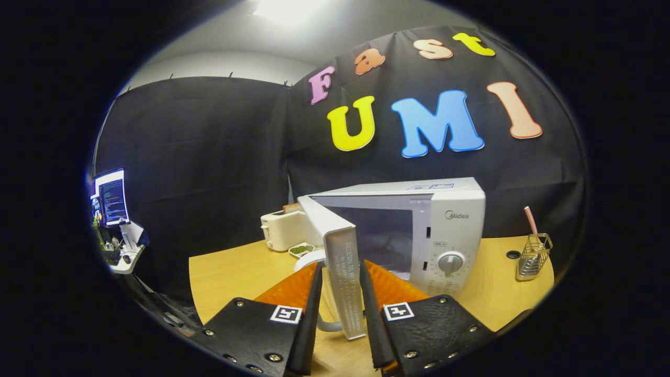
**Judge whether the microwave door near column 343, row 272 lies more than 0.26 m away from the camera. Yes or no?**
No.

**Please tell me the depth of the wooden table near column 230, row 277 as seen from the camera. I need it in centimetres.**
Roughly 39.2 cm from the viewpoint.

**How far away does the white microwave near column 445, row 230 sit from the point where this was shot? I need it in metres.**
I'd say 0.194 m.

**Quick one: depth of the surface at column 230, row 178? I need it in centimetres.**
Depth: 96.8 cm.

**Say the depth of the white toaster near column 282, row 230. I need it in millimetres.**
Depth: 611 mm.

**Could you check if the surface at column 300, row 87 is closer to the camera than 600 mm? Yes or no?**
No.

